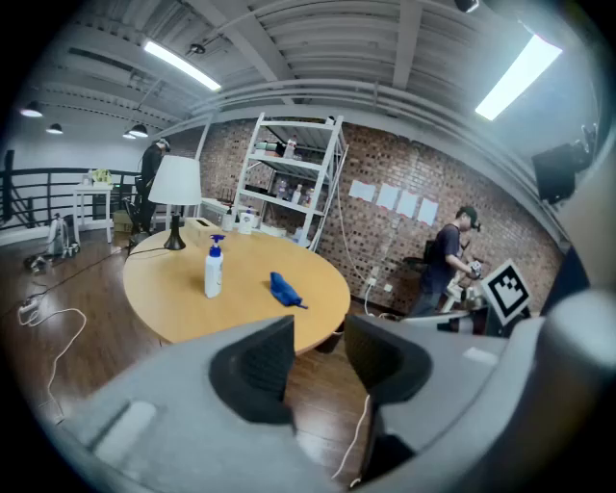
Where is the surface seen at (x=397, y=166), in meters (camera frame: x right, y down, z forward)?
(0.993, -0.939, 1.490)

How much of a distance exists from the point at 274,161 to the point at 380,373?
157.5 cm

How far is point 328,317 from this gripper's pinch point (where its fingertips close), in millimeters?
351

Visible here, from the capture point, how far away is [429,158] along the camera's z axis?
135.5 centimetres

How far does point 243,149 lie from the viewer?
206.3cm

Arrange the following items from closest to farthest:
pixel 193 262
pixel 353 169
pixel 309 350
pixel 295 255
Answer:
pixel 193 262 → pixel 295 255 → pixel 309 350 → pixel 353 169

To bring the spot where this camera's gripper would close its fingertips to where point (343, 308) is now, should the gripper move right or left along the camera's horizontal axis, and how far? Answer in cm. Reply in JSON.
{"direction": "right", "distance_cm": 9.2}

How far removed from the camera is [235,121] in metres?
2.05

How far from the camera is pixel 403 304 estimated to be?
5.480 feet

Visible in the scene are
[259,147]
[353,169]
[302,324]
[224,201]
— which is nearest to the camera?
[302,324]

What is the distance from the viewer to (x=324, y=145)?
1.58 m

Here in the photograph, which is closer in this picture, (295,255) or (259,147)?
(295,255)

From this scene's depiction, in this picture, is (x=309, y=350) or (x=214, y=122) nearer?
(x=309, y=350)

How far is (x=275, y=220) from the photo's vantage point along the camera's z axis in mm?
2044

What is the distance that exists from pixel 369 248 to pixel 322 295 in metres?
1.36

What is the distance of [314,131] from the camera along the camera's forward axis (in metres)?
1.27

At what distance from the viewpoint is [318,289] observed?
21.88 inches

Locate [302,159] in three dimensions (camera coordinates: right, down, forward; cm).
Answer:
(-16.1, -114.7, 180.1)

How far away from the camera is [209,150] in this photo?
2.27 metres

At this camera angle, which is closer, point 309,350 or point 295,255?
point 295,255

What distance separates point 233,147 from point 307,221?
2207mm

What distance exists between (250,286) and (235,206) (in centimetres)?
141.5

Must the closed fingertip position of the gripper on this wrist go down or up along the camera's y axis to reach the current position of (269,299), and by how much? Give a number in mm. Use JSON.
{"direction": "down", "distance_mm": 116}

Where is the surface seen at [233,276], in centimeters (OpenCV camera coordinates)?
(-27.6, 11.3, 45.0)

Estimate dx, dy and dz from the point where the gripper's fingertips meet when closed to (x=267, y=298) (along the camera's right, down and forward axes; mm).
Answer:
(-152, 111, 303)

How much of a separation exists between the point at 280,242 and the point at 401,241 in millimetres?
1421

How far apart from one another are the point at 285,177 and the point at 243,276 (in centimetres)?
178.7
